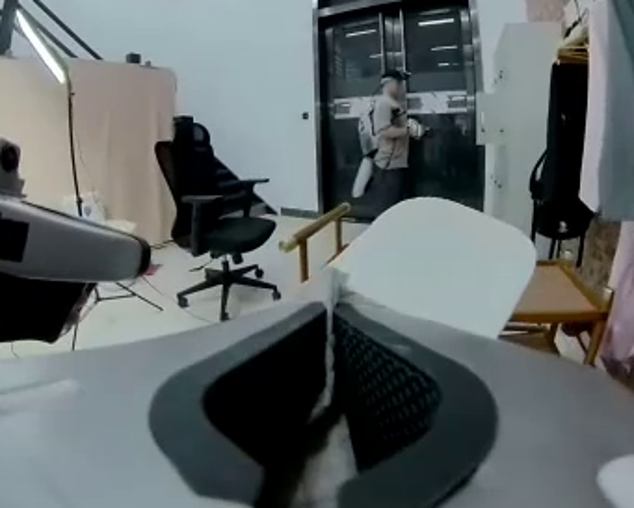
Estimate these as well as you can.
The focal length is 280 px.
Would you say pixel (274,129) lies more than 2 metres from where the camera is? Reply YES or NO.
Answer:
YES
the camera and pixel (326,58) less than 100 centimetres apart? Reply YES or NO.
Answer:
NO
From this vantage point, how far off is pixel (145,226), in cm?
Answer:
260.9 centimetres
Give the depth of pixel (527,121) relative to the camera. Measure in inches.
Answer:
59.0 inches
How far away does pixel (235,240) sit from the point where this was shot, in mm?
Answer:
1614 millimetres
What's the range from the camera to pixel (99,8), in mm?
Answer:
2624 millimetres
